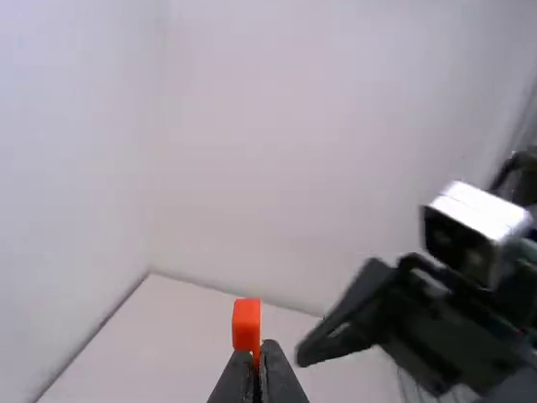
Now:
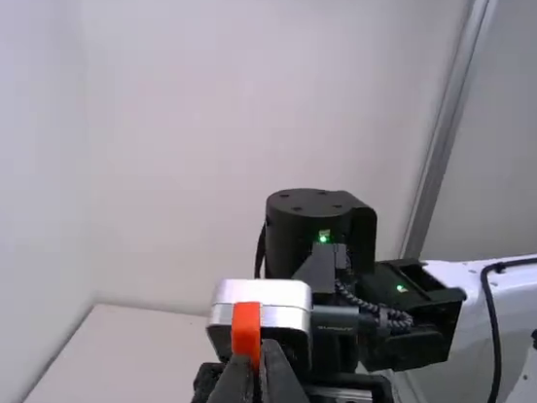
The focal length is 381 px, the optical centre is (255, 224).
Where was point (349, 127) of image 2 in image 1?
[422, 126]
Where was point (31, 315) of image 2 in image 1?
[94, 275]
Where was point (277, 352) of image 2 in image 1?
on the gripper
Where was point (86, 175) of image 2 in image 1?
[155, 150]
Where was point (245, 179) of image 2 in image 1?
[308, 169]
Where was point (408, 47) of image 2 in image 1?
[498, 47]
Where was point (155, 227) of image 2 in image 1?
[213, 207]
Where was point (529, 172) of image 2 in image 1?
out of view
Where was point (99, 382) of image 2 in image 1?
[147, 346]
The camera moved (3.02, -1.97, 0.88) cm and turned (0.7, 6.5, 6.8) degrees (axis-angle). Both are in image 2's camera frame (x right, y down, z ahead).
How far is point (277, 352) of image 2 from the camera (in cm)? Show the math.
Match in image 1: it moves with the camera, so can't triangulate
Depth by eye ≈ 8.4 cm
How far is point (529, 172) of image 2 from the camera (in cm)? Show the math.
Match in image 1: out of view, so can't triangulate
Depth by eye ≈ 85.9 cm
